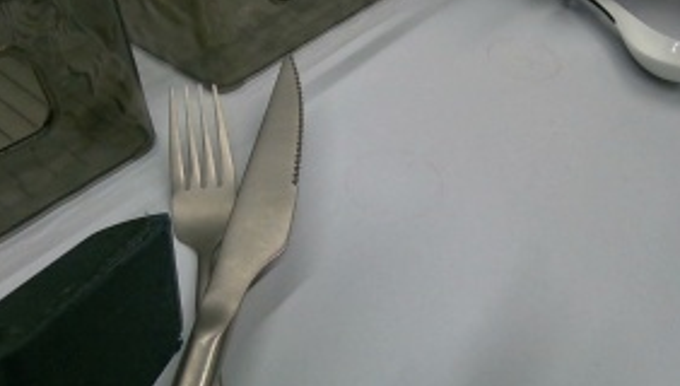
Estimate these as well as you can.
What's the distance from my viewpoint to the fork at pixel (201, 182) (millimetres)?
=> Around 207 mm.
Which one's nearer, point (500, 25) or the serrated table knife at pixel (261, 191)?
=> The serrated table knife at pixel (261, 191) is nearer.
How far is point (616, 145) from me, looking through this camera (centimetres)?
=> Approximately 22.9 cm.
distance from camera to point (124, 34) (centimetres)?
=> Around 18.5 cm.
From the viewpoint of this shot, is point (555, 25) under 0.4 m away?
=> Yes
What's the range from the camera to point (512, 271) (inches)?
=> It's about 7.2 in away.
